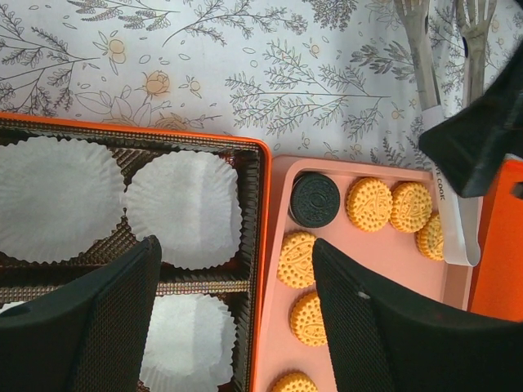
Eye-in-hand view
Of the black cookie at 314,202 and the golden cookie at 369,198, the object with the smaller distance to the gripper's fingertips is the black cookie.
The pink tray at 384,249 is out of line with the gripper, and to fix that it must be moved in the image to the left.
